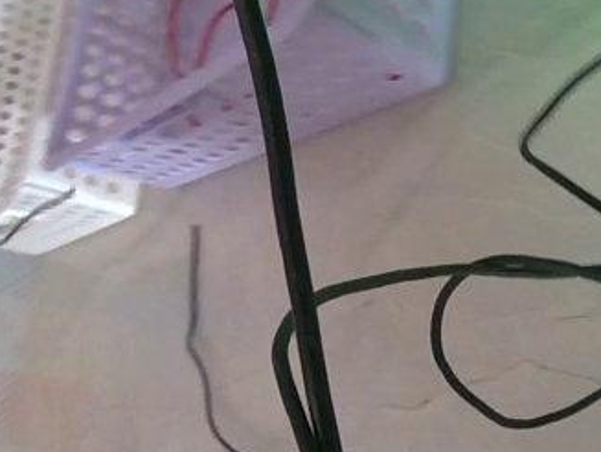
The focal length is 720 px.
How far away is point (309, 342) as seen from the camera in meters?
0.09

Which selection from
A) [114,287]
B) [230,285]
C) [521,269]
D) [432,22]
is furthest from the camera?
[114,287]

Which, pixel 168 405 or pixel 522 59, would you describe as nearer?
pixel 522 59

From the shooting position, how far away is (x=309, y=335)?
86mm

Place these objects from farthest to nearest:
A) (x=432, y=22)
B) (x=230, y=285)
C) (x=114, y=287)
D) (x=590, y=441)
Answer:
1. (x=114, y=287)
2. (x=230, y=285)
3. (x=432, y=22)
4. (x=590, y=441)

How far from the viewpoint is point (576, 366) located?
0.22 meters

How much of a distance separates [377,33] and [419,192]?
66 millimetres

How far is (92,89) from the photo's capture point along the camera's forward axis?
0.46 m

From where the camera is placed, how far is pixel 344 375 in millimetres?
304

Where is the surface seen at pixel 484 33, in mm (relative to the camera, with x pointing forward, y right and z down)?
(294, 75, -77)

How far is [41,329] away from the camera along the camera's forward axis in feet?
2.00

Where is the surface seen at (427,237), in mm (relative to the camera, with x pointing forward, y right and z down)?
(288, 51, 5)

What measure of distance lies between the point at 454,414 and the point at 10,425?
0.48m

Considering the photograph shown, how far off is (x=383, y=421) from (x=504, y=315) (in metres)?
0.07

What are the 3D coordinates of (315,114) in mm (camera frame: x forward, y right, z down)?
(338, 7, -51)

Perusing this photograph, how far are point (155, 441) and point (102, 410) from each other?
0.08 m

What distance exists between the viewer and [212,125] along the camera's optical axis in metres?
0.35

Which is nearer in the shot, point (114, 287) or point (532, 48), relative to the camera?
point (532, 48)

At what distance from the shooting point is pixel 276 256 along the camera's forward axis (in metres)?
0.37

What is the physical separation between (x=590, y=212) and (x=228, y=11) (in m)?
0.31

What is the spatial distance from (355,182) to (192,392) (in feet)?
0.50

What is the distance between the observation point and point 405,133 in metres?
0.32

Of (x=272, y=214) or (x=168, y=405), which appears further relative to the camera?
(x=168, y=405)
